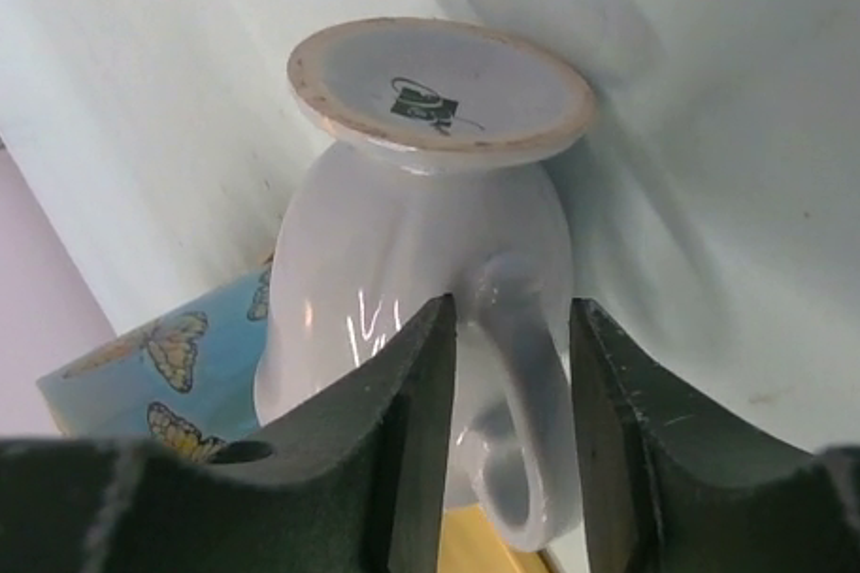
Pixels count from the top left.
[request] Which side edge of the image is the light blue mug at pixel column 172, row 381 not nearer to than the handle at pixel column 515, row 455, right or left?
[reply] Right
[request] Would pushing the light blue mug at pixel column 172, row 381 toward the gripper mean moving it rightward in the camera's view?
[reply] Yes
